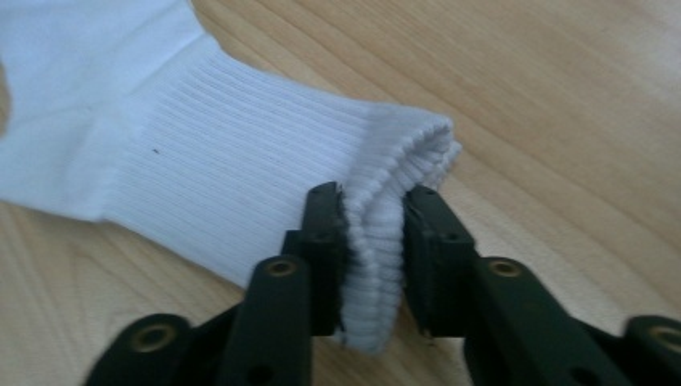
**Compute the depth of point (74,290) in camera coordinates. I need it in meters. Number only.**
0.121

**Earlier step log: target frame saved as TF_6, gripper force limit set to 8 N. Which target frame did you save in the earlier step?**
The saved target frame was TF_6.

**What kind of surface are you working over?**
A light wood-grain surface

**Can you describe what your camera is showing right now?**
A white sock with a ribbed cuff lies on a light wood-grain surface, with the two black gripper jaws on either side of the cuff's end.

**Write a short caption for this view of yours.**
A black gripper at the cuff of a white sock.

